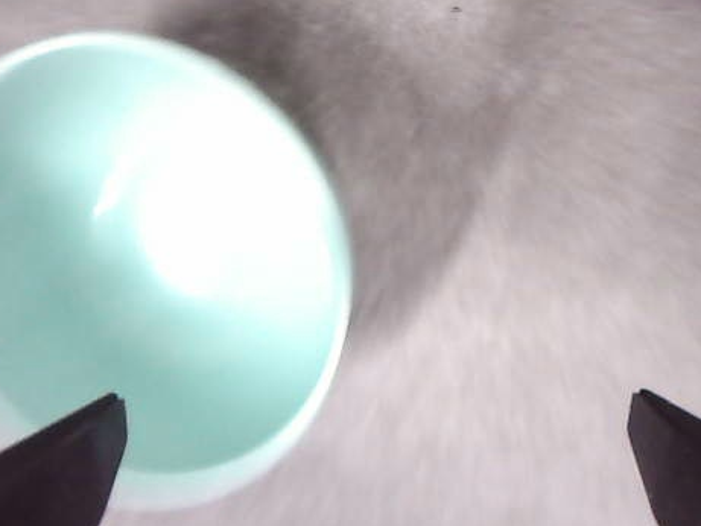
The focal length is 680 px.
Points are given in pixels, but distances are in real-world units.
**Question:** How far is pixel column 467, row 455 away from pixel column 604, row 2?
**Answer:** Around 14.4 cm, point to point.

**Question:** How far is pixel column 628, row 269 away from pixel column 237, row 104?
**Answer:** Around 13.1 cm, point to point.

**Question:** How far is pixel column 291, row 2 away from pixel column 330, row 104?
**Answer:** Around 3.2 cm, point to point.

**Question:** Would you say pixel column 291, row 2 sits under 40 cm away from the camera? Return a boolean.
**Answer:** true

